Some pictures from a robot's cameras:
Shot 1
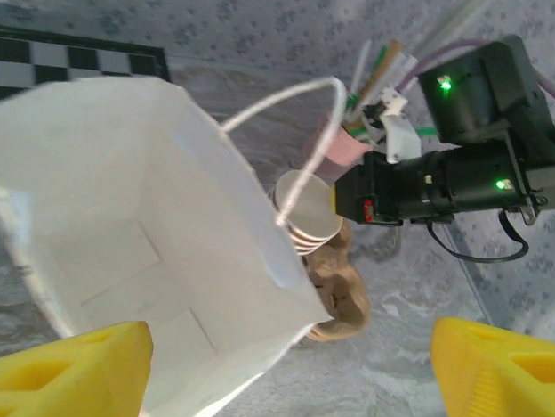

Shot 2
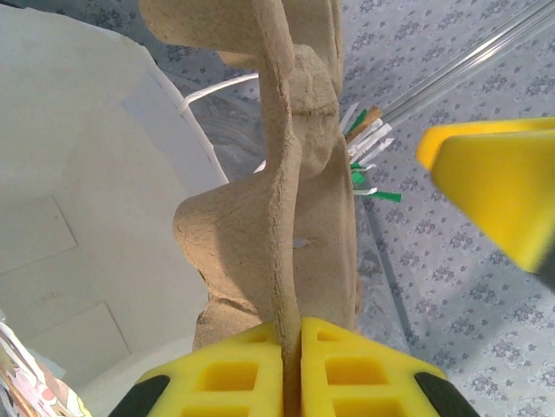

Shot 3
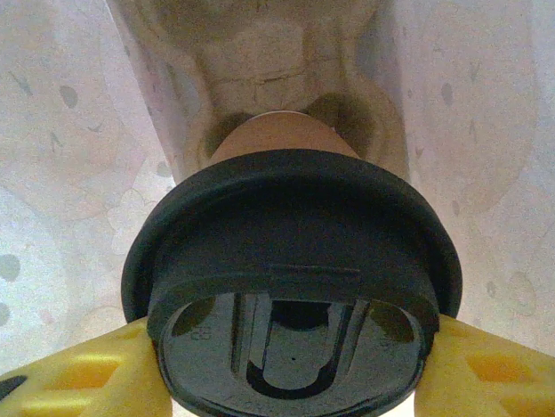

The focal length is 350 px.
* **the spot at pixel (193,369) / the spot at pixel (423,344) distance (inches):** 2.2
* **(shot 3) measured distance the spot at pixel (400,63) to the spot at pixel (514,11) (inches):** 2.3
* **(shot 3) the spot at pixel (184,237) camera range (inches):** 3.3
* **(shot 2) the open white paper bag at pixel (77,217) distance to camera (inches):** 16.1
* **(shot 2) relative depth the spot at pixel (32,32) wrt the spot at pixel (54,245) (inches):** -7.5
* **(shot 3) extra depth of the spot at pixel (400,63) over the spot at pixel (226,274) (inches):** 4.3
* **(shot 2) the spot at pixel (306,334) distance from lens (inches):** 3.1
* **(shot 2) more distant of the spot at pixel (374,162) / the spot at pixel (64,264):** spot at pixel (374,162)
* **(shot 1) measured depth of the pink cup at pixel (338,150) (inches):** 23.0
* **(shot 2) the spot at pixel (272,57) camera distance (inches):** 3.1
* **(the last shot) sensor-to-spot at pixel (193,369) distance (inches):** 3.4
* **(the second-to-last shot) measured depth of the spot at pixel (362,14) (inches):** 24.3
